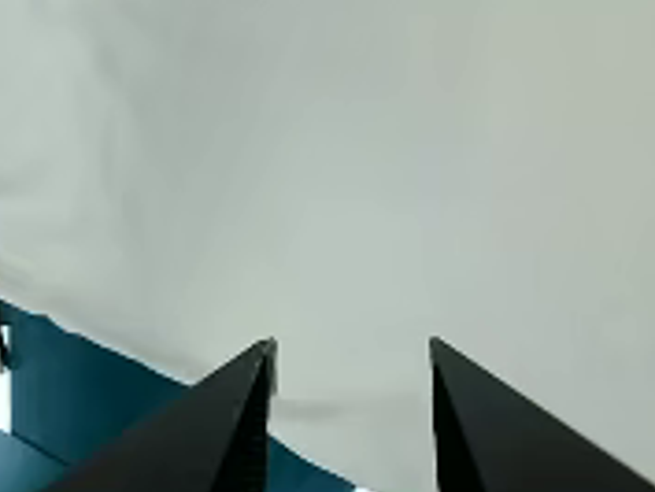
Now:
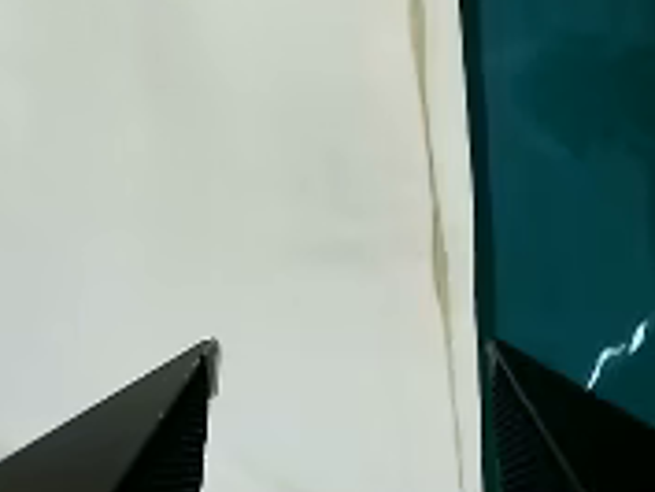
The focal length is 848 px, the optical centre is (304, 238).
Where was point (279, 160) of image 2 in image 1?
[583, 197]
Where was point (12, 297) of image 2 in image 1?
[259, 222]
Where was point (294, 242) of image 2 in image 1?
[564, 271]
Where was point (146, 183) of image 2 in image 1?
[438, 171]
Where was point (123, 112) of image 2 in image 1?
[443, 103]
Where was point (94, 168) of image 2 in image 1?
[391, 141]
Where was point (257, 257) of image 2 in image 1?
[520, 271]
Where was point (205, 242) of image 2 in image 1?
[474, 241]
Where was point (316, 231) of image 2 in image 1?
[591, 269]
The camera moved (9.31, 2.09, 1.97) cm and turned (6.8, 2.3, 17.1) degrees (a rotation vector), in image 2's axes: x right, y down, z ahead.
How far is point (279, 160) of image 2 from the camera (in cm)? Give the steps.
Same point in image 1: (583, 197)
Lens distortion: small
Without the rotation = (583, 197) rotated by (-6.8, -2.3, -17.1) degrees = (536, 222)
Shift in x = 536 - 279 = 257 px
Pixels from centre = 536 - 304 = 232 px
Depth = (focal length * move right - pixels from centre * move ahead) / shift = (848 * 9.31 - 232 * 1.97) / 257 = (7894.88 - 457.04) / 257 = 7437.84 / 257 = 28.9 cm
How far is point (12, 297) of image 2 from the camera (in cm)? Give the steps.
Same point in image 1: (259, 222)
Lens distortion: small
Without the rotation = (259, 222) rotated by (-6.8, -2.3, -17.1) degrees = (237, 341)
Shift in x = 237 - 12 = 225 px
Pixels from centre = 237 - 304 = -67 px
Depth = (focal length * move right - pixels from centre * move ahead) / shift = (848 * 9.31 - (-67) * 1.97) / 225 = (7894.88 - (-131.99)) / 225 = 8026.87 / 225 = 35.7 cm
